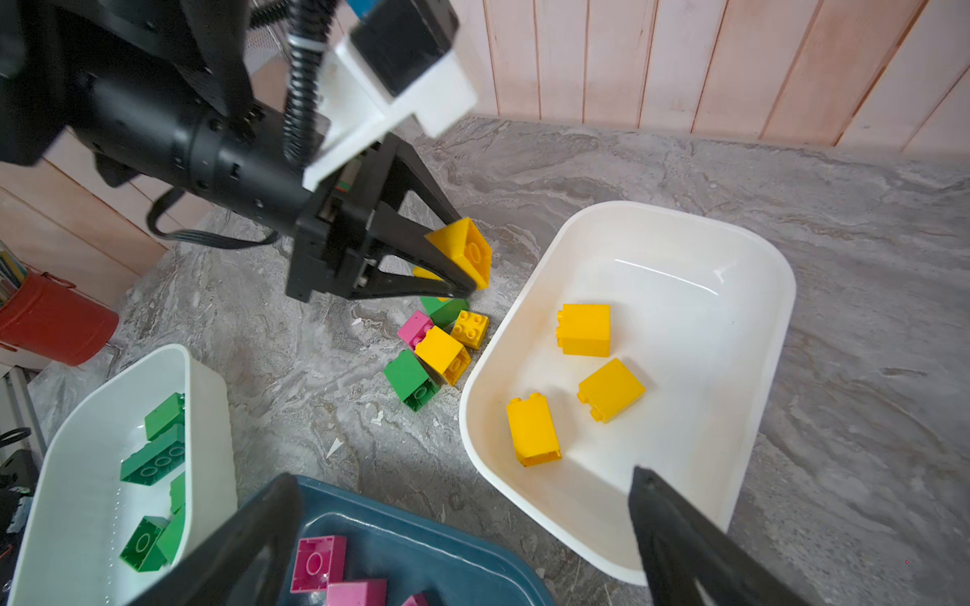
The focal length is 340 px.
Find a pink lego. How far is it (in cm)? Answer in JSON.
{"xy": [321, 552], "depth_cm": 26.6}
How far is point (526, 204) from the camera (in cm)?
42.5
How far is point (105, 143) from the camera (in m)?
0.153
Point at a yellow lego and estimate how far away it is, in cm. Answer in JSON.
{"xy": [530, 417], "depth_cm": 25.9}
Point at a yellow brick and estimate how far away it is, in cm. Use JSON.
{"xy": [611, 390], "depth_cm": 26.7}
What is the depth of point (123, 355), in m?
0.500
